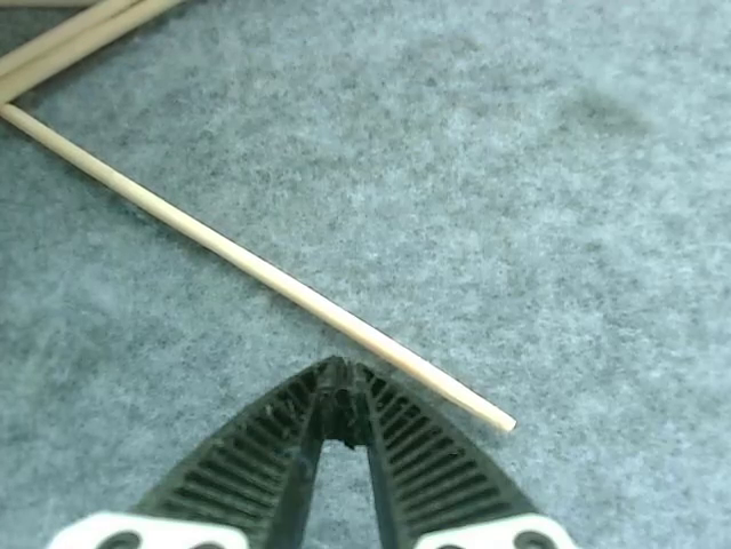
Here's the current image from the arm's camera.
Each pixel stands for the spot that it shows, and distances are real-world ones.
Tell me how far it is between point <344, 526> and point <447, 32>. Point <344, 526> and point <447, 32> sit about 16 cm from each other.
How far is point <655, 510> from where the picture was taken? The scene depth at point <655, 510> is 14 cm.
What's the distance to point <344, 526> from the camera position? Point <344, 526> is at a depth of 14 cm.
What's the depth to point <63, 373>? From where the picture was taken, point <63, 373> is about 15 cm away.
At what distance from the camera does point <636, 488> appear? The depth of point <636, 488> is 14 cm.
